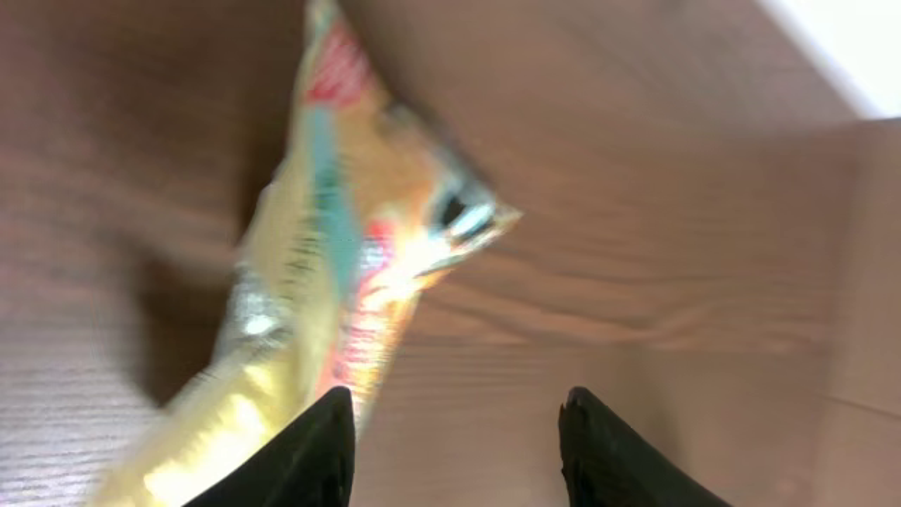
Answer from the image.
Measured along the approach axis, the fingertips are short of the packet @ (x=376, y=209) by 0.064 meters.
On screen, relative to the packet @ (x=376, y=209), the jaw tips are lower.
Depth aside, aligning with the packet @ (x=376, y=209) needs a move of 0.023 meters to the left and 0.022 meters up.
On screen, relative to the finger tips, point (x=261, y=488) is lower.
